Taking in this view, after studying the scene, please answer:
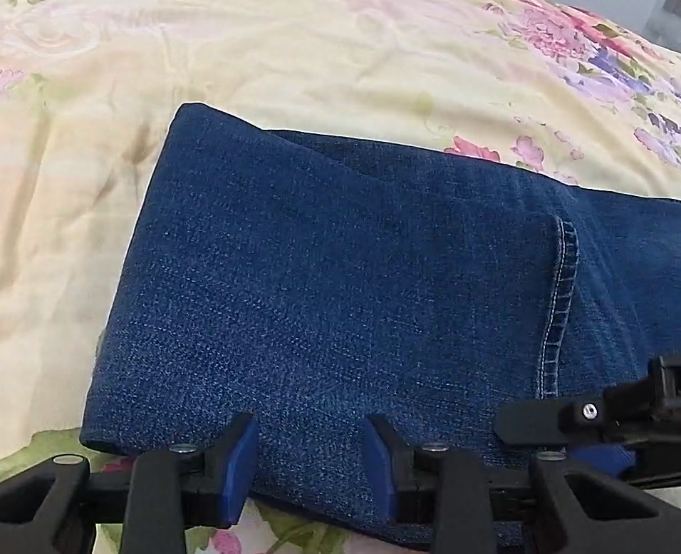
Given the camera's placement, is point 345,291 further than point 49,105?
No

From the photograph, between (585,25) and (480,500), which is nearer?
(480,500)

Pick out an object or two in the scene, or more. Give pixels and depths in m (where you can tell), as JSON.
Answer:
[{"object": "pants", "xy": [615, 321], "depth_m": 0.287}, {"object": "stitched hem", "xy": [563, 301]}]

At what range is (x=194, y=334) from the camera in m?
0.19

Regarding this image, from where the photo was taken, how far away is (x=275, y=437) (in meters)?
0.17

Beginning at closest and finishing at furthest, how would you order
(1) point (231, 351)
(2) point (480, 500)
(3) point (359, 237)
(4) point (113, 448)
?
(2) point (480, 500) < (4) point (113, 448) < (1) point (231, 351) < (3) point (359, 237)

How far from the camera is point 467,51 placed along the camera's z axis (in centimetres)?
50.3

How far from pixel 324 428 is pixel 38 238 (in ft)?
0.51

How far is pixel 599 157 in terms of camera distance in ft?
1.41

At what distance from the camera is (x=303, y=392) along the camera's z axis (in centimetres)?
19.2

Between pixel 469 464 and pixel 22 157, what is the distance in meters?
0.26

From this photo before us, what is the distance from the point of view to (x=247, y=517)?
16.5 cm

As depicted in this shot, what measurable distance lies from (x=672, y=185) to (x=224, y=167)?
1.413 ft

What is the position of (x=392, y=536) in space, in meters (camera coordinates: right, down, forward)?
(0.019, 0.089, 0.168)

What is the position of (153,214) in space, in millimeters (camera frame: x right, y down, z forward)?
(-81, -28, 222)

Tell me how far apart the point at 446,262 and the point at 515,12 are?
1.931 feet

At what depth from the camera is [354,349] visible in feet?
0.70

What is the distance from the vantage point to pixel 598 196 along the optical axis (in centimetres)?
38.6
